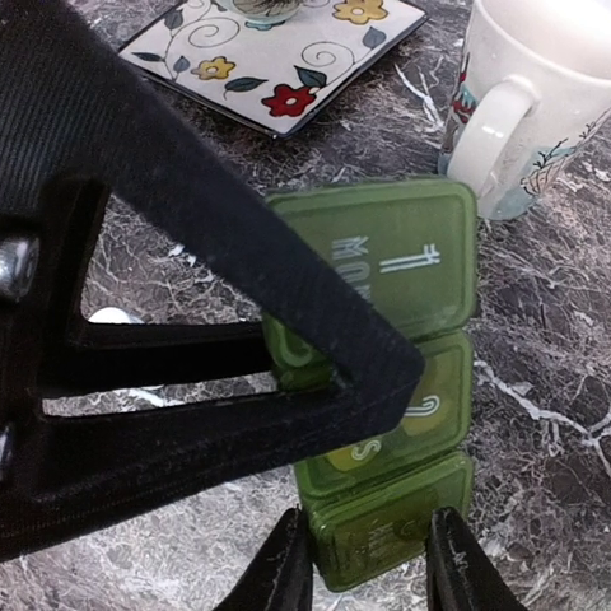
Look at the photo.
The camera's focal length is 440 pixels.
Prompt: From the camera's view, is it false that the cream mug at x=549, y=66 is to the left of the gripper?
Response: Yes

Prompt: To make more packing room between the gripper and the cream mug, which direction should the cream mug be pushed, as seen from the camera, left or right?
Response: Right

